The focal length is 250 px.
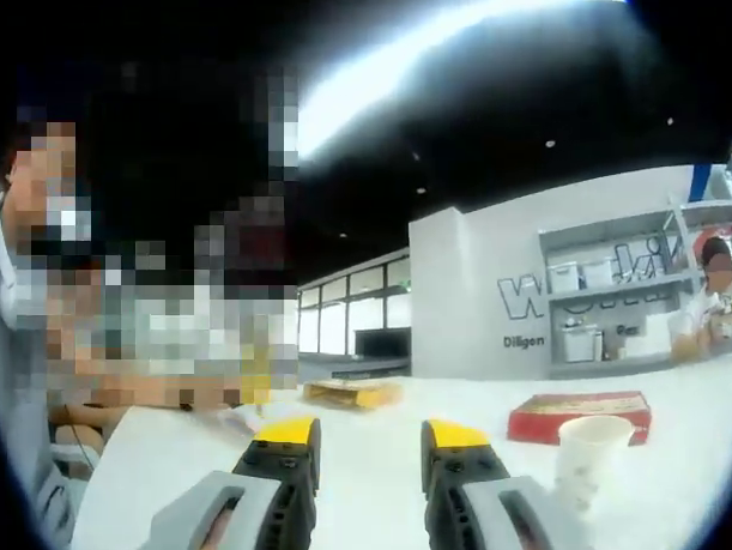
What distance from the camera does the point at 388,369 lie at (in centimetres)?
287.5

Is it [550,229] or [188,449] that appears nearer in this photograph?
[188,449]

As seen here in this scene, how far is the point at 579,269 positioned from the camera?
157.2cm

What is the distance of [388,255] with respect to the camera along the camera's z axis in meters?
4.368

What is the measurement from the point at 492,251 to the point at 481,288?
1.534ft

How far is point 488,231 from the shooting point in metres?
2.774

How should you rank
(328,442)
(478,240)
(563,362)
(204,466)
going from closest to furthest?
(204,466) < (328,442) < (563,362) < (478,240)

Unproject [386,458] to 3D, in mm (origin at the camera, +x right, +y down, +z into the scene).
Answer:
(26, 238, 265)

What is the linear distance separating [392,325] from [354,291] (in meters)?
1.116

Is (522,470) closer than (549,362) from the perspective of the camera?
Yes

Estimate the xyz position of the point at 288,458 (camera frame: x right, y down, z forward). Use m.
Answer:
(-0.027, 0.061, 0.066)

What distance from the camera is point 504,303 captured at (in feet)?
8.145

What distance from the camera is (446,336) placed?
274.9 centimetres

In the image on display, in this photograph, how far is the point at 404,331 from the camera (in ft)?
11.674

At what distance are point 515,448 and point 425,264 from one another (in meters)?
2.951

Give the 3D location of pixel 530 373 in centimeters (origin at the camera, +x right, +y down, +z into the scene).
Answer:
(175.2, 100.4, 211.5)

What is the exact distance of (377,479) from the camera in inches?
8.10

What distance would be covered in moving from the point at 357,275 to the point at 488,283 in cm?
267.5

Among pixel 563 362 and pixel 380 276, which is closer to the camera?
pixel 563 362

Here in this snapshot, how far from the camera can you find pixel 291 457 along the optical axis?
0.220ft

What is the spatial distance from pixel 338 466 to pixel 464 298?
2.735 metres

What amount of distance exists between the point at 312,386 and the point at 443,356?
2.402 metres

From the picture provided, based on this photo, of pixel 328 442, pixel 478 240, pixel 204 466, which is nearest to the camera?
pixel 204 466
